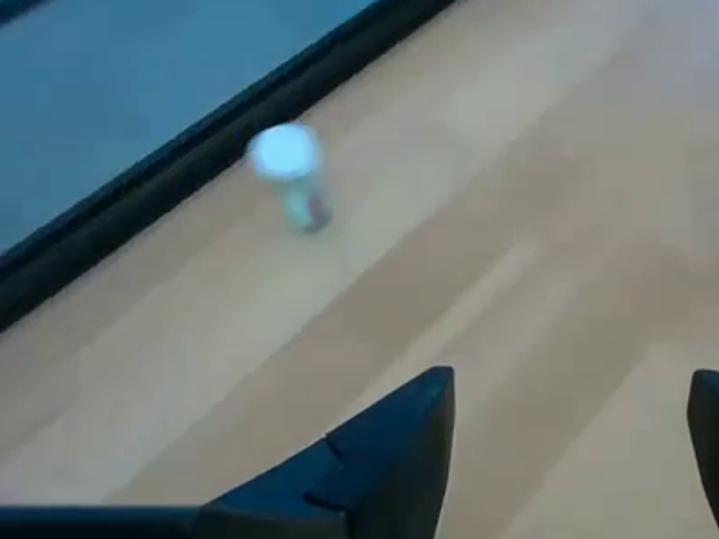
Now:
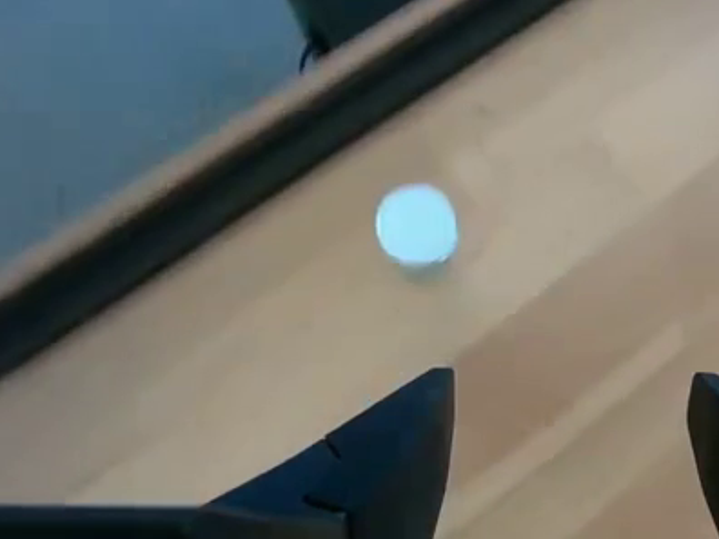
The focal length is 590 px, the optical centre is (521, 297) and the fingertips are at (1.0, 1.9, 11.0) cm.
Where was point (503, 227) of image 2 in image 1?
[371, 187]
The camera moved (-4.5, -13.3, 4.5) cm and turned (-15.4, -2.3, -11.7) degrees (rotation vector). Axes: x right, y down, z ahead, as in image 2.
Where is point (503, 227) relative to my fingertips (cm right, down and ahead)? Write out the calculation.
Same point in image 1: (371, 187)
Lens distortion: small
Without the rotation = (371, 187) rotated by (15.4, 2.3, 11.7) degrees = (427, -17)
Disparity in y = -17 − 227 = -244 px
Pixels from centre = -17 − 297 = -314 px
Depth = (focal length × move down − pixels from centre × move ahead) / disparity = (590 × (-13.3) − (-314) × 4.5) / (-244) = (-7847 − (-1413)) / (-244) = -6434 / (-244) = 26.4 cm
Right of the camera = (x − centre x) × depth / focal length = (503 − 521) × 26.4 / 590 = -0.8 cm
Down from the camera = (y − centre y) × depth / focal length = (227 − 297) × 26.4 / 590 = -3.1 cm
From the fingertips = (right, down, depth) − fingertips = (-0.8, -3.1, 26.4) − (1.0, 1.9, 11.0) = (-1.8, -5.0, 15.4) cm
Would closing now pinch that exact spot? no
